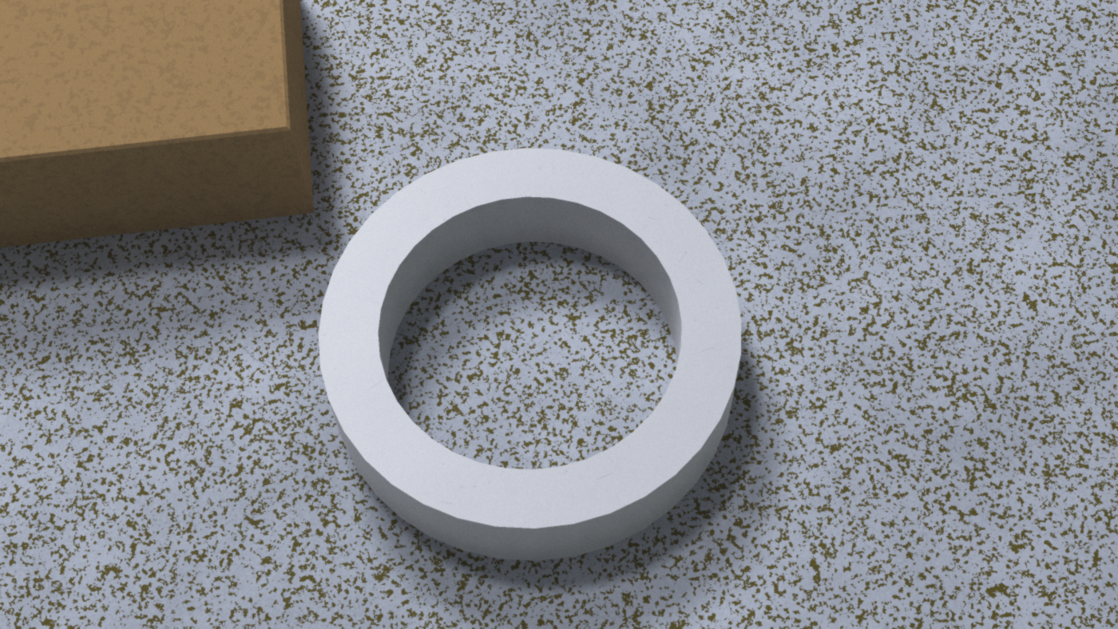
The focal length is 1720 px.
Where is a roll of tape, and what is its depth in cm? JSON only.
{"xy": [516, 213], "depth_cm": 45.4}
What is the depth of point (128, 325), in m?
0.459
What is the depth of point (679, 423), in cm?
41.7
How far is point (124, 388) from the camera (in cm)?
45.0
